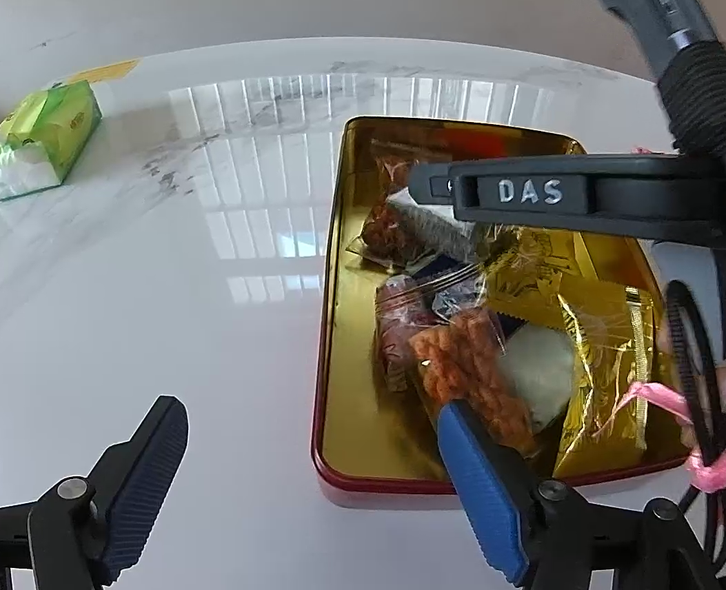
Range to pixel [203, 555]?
15.3 cm or so.

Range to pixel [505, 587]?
14.9 cm or so.

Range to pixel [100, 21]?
83.0 cm or so.

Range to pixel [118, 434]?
18.4 cm or so.

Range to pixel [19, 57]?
82.5 cm or so.

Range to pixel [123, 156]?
33.6 cm or so.

